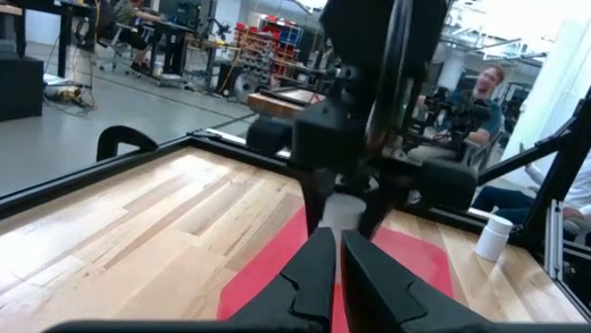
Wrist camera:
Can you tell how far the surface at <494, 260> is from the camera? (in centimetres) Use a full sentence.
The camera sees the surface at <494, 260> at a depth of 60.4cm.
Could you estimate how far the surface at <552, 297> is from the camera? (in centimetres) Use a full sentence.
The distance between the lens and the surface at <552, 297> is 52.6cm.
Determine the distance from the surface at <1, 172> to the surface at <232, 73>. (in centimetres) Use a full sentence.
Going straight from the surface at <1, 172> to the surface at <232, 73> covers 270.2cm.
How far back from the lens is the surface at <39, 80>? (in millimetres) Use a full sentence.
The surface at <39, 80> is at a depth of 3081mm.
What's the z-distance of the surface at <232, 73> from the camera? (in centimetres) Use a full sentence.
From the lens, the surface at <232, 73> is about 441.8cm away.
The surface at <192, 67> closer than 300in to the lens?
yes
